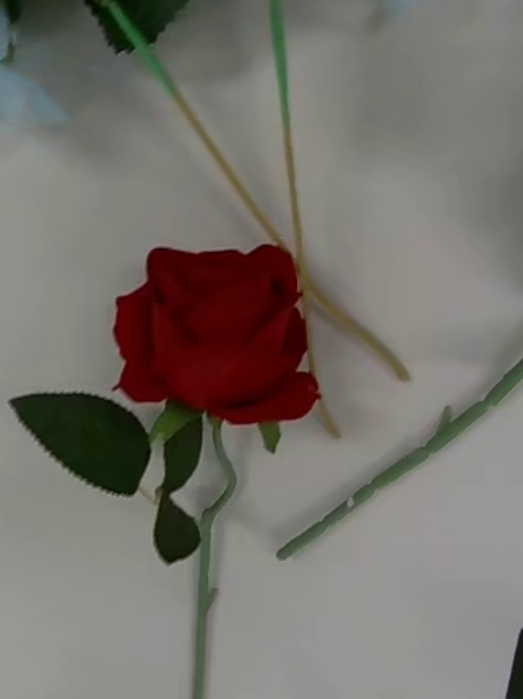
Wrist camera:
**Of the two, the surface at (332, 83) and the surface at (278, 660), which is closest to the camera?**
The surface at (332, 83)

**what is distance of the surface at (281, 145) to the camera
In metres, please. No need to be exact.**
0.27 metres

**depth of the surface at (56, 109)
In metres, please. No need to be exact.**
0.28 metres

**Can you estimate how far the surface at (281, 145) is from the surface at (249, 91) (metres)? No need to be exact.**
0.03 metres

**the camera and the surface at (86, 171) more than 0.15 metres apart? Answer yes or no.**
Yes

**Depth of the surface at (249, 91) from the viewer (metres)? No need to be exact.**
0.27 metres

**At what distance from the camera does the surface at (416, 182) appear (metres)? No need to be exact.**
0.26 metres

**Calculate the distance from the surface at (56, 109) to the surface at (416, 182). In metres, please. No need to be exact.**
0.16 metres

